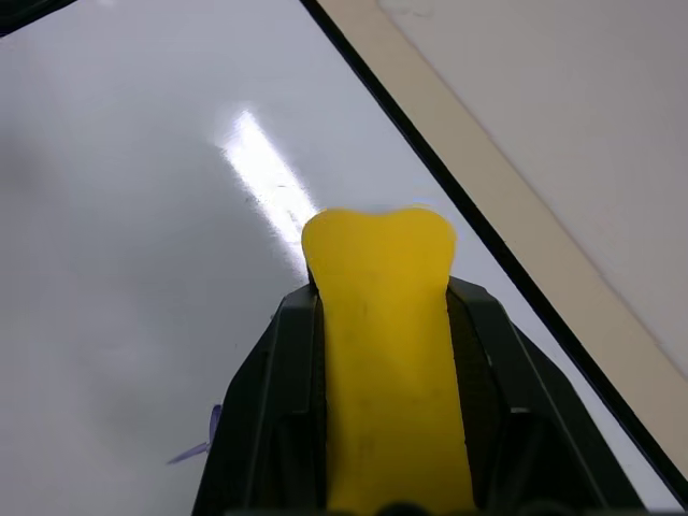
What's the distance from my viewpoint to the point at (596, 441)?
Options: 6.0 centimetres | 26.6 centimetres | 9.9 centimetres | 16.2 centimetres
6.0 centimetres
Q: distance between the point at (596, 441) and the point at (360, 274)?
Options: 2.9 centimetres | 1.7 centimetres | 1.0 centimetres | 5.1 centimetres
5.1 centimetres
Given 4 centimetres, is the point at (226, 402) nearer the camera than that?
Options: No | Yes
No
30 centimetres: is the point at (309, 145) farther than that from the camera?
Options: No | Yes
No
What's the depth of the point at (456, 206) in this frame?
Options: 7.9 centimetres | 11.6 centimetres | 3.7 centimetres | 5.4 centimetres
11.6 centimetres
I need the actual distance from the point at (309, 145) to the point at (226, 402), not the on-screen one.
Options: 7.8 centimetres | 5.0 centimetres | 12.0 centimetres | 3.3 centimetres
7.8 centimetres
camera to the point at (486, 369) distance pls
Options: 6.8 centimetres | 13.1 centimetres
6.8 centimetres
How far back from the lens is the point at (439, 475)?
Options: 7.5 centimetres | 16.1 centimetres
7.5 centimetres
